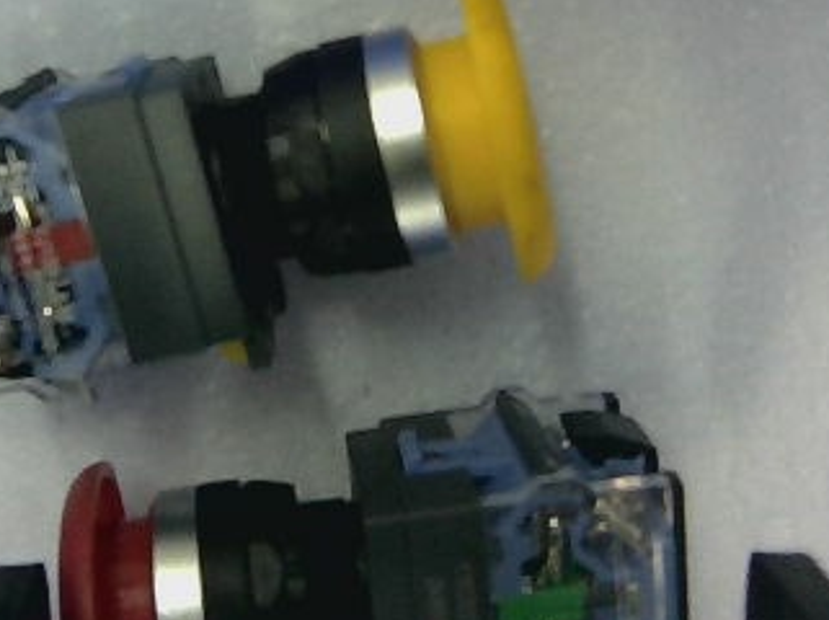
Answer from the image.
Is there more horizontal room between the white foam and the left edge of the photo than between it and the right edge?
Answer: Yes
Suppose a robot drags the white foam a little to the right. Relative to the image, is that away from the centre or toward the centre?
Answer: Away from the centre
